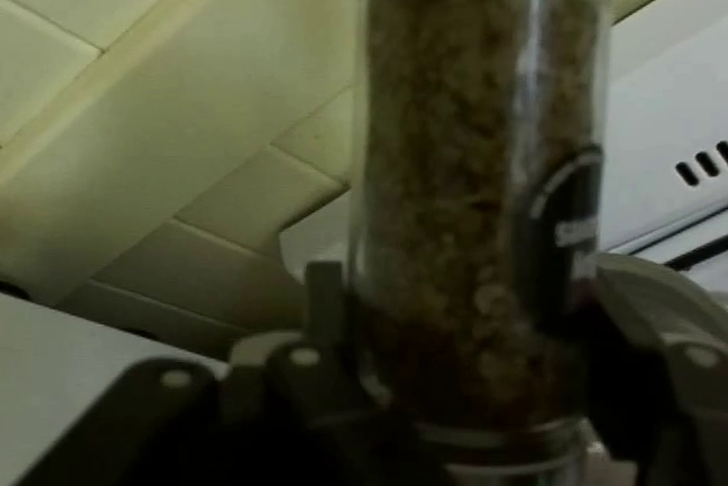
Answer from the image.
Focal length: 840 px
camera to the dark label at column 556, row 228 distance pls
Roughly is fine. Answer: About 5 inches
